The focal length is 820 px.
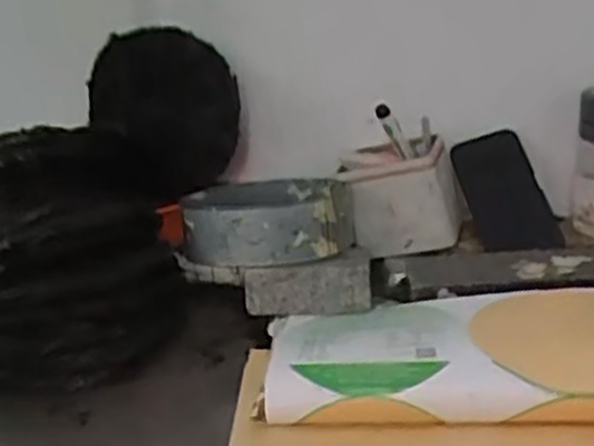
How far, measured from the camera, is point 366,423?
63.1 centimetres

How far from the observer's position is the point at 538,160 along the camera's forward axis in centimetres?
97.0

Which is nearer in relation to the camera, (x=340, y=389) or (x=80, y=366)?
(x=340, y=389)

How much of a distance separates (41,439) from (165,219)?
0.31 meters

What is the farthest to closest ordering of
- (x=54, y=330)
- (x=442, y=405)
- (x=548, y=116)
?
(x=548, y=116) > (x=54, y=330) > (x=442, y=405)

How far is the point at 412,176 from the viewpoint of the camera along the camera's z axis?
855 millimetres

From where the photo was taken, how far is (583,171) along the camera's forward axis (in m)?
0.89

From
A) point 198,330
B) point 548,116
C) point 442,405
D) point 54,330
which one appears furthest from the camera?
point 548,116

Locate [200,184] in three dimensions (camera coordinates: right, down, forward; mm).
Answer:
(-116, -46, 972)

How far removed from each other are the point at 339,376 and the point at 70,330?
0.26 m

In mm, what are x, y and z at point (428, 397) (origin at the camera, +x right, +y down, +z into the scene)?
(100, 133, 624)

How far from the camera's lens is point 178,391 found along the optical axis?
747mm

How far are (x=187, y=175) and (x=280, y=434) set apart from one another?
0.40 m

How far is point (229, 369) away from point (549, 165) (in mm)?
462

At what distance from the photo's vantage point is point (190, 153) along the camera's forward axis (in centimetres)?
91.7

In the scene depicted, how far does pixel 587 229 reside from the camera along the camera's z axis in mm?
900

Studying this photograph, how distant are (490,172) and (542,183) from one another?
7.6cm

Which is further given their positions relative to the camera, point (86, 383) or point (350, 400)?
point (86, 383)

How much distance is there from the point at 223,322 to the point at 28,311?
0.20m

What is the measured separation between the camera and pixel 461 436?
609mm

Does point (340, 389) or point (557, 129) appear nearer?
point (340, 389)

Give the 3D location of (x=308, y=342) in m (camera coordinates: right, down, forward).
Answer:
(0.009, 0.101, 0.692)

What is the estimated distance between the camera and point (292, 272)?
76.1cm
